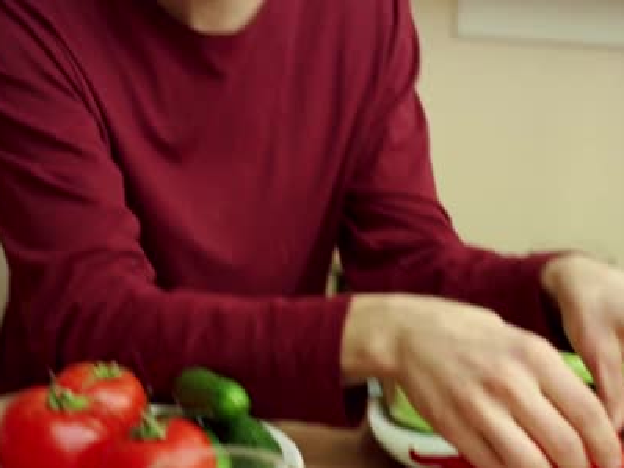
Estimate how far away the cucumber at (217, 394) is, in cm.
81.5
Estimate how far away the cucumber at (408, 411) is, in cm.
86.6
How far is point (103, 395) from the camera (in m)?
0.80
